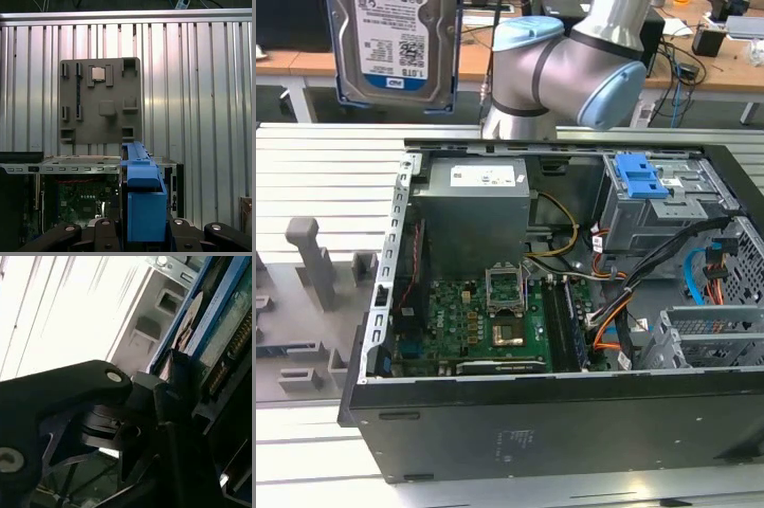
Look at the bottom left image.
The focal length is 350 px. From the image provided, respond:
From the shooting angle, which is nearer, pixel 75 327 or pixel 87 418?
pixel 87 418

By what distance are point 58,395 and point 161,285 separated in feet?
1.405

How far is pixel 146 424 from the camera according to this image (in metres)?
0.111

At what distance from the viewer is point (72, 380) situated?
4.07 inches

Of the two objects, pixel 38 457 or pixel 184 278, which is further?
pixel 184 278

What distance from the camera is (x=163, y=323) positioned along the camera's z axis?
0.524m

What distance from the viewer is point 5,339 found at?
0.590 meters

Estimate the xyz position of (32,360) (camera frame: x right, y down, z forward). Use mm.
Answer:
(-147, -34, 601)

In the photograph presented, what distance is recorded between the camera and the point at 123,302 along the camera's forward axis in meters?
0.527

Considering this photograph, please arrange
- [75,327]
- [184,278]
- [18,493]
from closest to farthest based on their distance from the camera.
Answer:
[18,493] → [184,278] → [75,327]

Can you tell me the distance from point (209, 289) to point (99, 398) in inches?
4.05

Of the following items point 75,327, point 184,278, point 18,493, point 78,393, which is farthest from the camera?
point 75,327

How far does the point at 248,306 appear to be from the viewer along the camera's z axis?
0.114 meters

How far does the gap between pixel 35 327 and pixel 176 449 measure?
51.6 centimetres

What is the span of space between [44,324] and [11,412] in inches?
19.67

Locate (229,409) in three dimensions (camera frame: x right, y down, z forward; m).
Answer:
(0.034, 0.009, 0.113)

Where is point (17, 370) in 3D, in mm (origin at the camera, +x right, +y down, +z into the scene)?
(-175, -18, 617)

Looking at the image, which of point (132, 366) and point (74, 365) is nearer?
point (74, 365)

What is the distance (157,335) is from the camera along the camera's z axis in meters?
0.508

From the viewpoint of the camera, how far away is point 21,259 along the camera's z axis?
52.3 centimetres

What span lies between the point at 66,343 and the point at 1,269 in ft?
0.431

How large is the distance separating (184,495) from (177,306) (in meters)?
0.437

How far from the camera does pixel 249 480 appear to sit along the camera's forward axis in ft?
0.368
